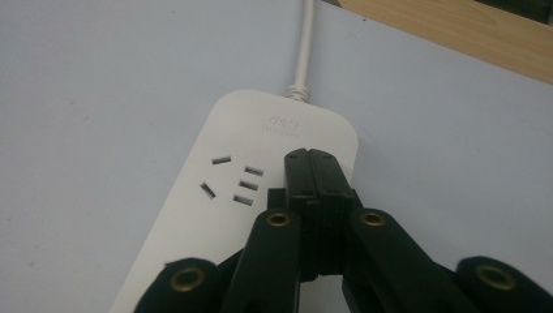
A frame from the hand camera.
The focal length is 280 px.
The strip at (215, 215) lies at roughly 10.5 cm from the camera.
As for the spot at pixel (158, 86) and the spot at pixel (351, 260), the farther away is the spot at pixel (158, 86).
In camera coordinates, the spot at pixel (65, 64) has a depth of 17.6 cm.
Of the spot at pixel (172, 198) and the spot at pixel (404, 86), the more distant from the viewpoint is the spot at pixel (404, 86).
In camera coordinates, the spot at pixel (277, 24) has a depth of 19.8 cm.
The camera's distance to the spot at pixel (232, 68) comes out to 17.9 cm.
